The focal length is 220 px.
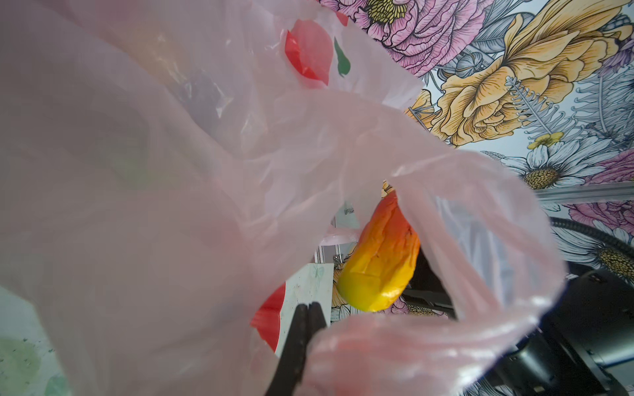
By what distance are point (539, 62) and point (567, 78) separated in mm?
86

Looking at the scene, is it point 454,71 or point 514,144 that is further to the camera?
point 514,144

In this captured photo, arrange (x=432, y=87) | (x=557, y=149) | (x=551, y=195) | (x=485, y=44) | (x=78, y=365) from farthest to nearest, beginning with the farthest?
(x=551, y=195)
(x=557, y=149)
(x=432, y=87)
(x=485, y=44)
(x=78, y=365)

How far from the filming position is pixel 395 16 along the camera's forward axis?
16.62 inches

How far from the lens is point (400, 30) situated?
0.44 meters

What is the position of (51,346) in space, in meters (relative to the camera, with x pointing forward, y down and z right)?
(0.180, 0.118, -0.210)

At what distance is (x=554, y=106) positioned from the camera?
539 mm

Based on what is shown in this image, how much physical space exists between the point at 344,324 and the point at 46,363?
0.866 ft

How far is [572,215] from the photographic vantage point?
29.51 inches

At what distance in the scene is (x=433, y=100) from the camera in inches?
21.95

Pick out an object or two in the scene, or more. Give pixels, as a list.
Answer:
- red-yellow mango [381,267]

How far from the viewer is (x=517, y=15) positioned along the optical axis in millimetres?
406

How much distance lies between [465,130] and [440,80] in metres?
0.19

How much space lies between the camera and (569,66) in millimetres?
466

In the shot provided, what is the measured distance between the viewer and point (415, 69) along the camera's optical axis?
0.50 metres

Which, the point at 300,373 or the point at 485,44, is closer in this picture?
the point at 300,373

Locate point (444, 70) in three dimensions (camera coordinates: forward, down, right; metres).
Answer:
(0.496, -0.254, 0.300)
